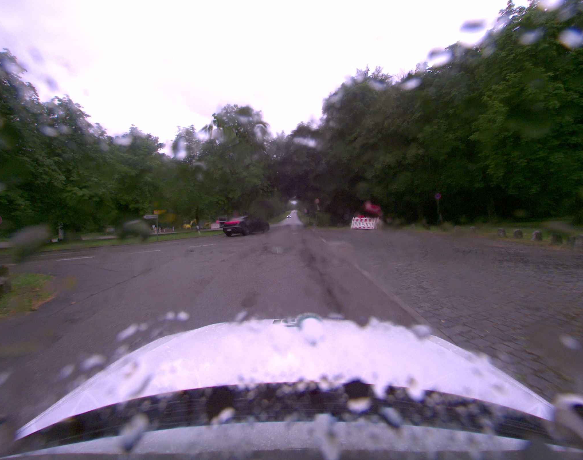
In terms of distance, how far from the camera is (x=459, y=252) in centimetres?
1031

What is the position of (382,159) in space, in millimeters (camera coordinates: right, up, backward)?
(9651, 7487, -29133)

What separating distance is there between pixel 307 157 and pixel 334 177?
164 inches

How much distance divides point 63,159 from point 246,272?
30.1 meters

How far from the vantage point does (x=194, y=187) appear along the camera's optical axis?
1359 inches

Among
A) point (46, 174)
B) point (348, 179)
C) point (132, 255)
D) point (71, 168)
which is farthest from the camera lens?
point (348, 179)

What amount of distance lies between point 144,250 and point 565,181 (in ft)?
86.5

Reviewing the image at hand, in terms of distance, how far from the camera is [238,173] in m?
36.3

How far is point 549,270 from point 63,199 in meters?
37.1

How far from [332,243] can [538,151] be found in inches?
647

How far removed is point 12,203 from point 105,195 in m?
6.89

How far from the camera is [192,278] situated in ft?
23.8

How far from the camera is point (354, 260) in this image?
854 centimetres

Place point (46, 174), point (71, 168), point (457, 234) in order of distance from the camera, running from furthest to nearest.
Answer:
point (71, 168) → point (46, 174) → point (457, 234)

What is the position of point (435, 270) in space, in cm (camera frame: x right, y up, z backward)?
(352, -97, -685)

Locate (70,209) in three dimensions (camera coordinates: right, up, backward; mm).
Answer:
(-20877, 1909, -26271)

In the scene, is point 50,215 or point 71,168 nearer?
point 71,168

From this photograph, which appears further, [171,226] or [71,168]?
[171,226]

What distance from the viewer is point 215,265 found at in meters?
8.87

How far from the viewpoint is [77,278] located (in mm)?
8498

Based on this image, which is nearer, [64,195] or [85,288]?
[85,288]

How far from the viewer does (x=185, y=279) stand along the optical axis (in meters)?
7.15

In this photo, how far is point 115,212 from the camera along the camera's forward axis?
110 feet
